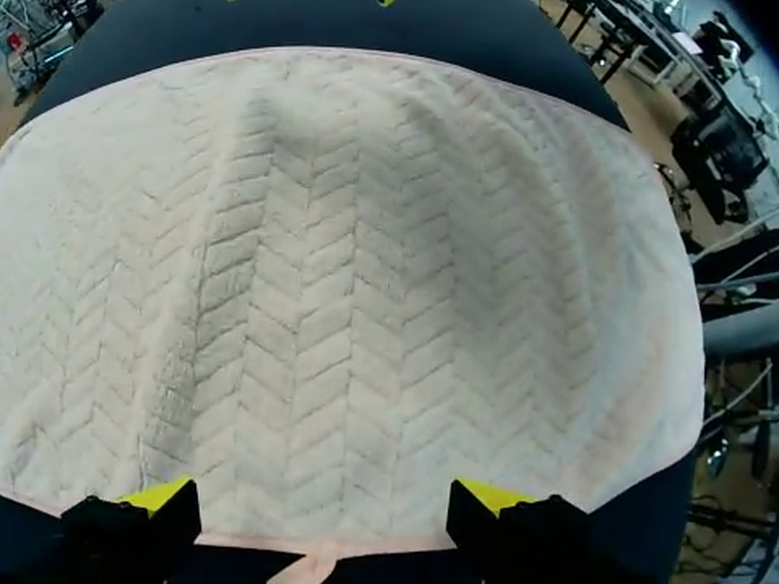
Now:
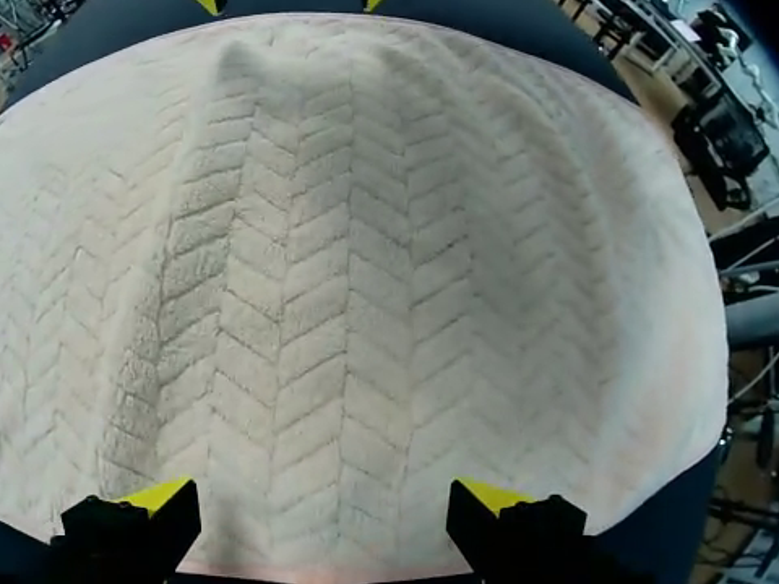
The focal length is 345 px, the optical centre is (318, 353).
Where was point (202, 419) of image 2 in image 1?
[230, 411]
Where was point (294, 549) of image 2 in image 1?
[304, 522]
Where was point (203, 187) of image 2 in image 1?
[232, 217]
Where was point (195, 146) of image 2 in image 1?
[223, 177]
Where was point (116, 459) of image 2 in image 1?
[155, 445]
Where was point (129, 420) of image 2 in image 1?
[168, 411]
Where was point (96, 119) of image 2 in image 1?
[127, 141]
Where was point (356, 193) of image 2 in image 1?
[360, 225]
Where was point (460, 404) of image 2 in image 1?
[443, 403]
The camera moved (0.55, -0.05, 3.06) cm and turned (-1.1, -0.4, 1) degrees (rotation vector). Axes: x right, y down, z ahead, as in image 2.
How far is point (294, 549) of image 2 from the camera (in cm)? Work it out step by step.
Same point in image 1: (304, 522)
Lens distortion: too large to triangulate
Depth: about 12.3 cm
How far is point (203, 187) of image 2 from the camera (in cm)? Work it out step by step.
Same point in image 1: (232, 217)
Lens distortion: too large to triangulate
Depth: about 13.3 cm
